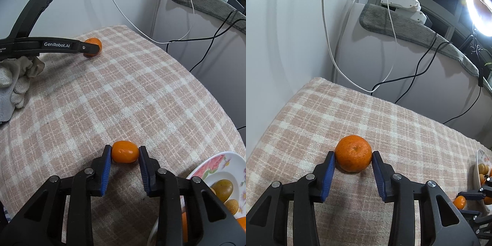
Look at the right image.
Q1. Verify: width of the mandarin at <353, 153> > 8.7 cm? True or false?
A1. False

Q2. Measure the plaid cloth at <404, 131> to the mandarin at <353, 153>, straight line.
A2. Approx. 11 cm

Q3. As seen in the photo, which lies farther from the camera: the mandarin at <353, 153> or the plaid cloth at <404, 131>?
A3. The plaid cloth

